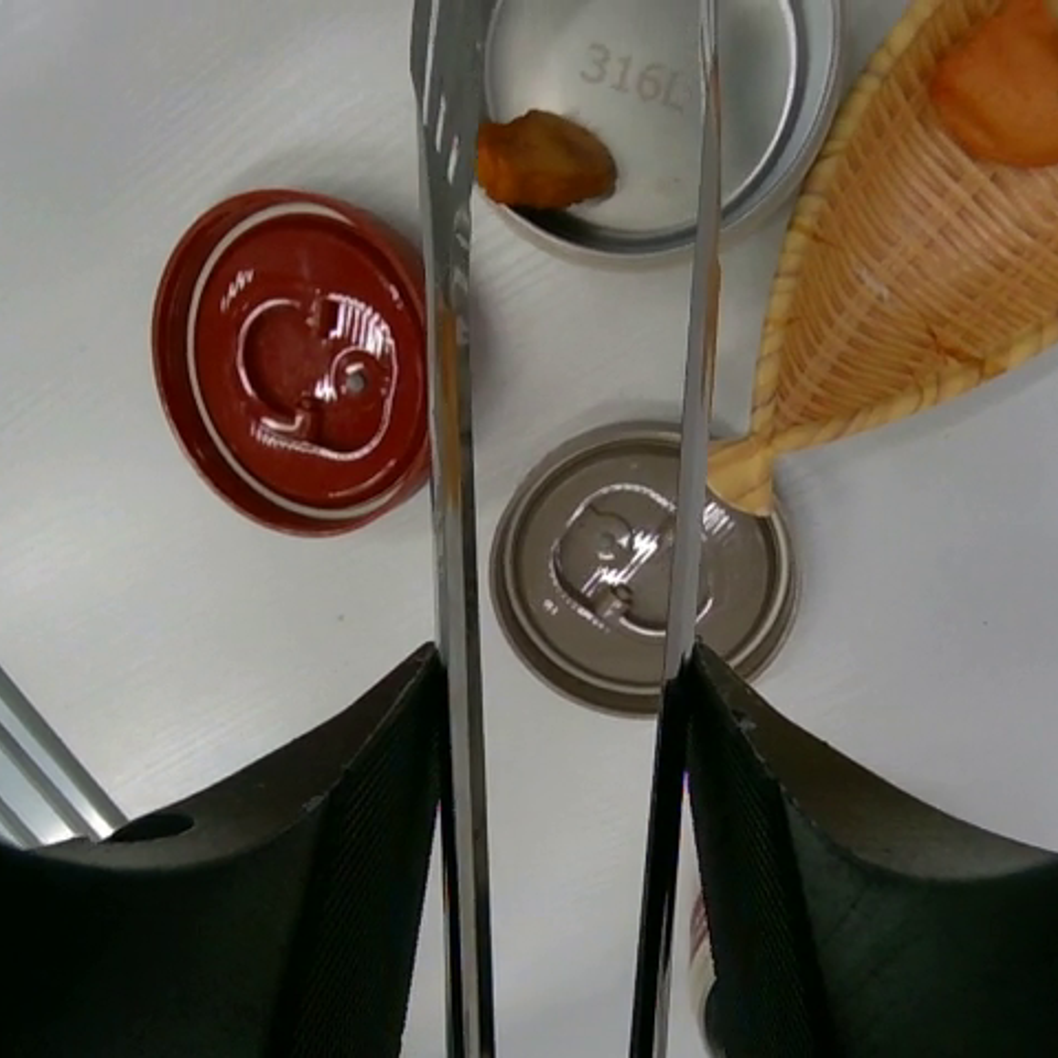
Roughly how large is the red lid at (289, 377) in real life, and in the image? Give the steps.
True size ≈ 11.6 cm
Opposite edges: (289, 192), (289, 530)
Size in pixels = 530 − 192 = 338 px
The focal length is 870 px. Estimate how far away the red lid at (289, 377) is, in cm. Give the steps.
Depth = focal length × true size ÷ size in pixels = 870 × 11.6 ÷ 338 = 29.9 cm
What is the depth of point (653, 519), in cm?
32.7
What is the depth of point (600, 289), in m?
0.304
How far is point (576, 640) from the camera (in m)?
0.345
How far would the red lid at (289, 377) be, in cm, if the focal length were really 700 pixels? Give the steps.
Depth = focal length × true size ÷ size in pixels = 700 × 11.6 ÷ 338 = 24.0 cm
